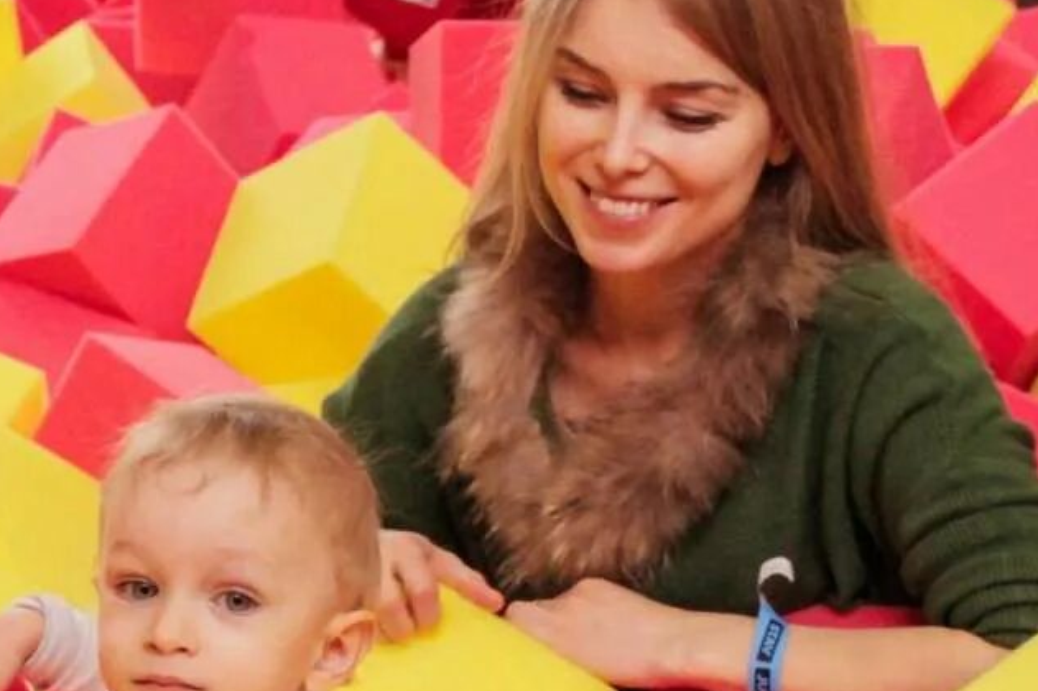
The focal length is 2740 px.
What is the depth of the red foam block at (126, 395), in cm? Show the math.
Edge pixels: (37, 441), (204, 347)
Physical size ≈ 14.6 cm
Size in pixels = √((204 − 37)² + (441 − 347)²) = 192 px
Distance from the camera = focal length × physical size / size in pixels = 2740 × 14.6 / 192 = 208.4 cm
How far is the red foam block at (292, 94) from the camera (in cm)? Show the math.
Edge pixels: (191, 120), (368, 34)
Physical size ≈ 22.1 cm
Size in pixels = √((368 − 191)² + (120 − 34)²) = 197 px
Distance from the camera = focal length × physical size / size in pixels = 2740 × 22.1 / 197 = 307.4 cm
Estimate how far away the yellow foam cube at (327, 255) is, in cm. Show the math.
Edge pixels: (413, 137), (222, 359)
Physical size ≈ 24.9 cm
Size in pixels = √((413 − 222)² + (359 − 137)²) = 293 px
Distance from the camera = focal length × physical size / size in pixels = 2740 × 24.9 / 293 = 232.9 cm
